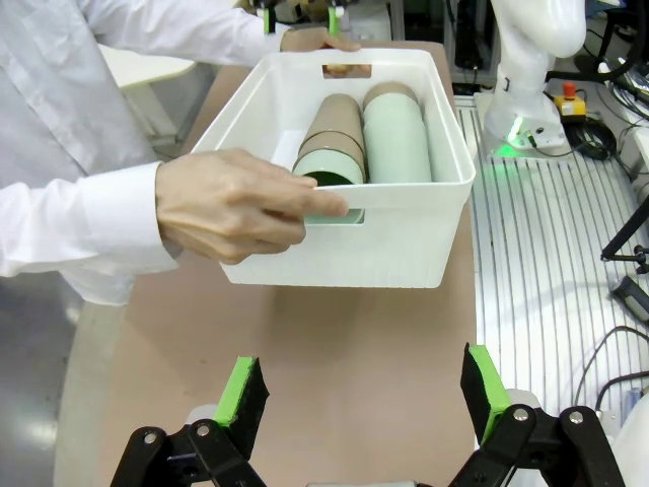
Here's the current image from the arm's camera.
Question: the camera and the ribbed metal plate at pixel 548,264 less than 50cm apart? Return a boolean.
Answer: false

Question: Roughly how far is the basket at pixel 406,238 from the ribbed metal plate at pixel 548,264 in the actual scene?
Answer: Looks like 52.1cm.

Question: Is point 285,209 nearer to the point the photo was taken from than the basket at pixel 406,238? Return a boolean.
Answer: true

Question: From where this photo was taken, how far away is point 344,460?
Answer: It's 44.0cm away.

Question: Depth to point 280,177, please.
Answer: Depth: 25.2cm.

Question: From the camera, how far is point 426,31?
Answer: About 205.5cm.

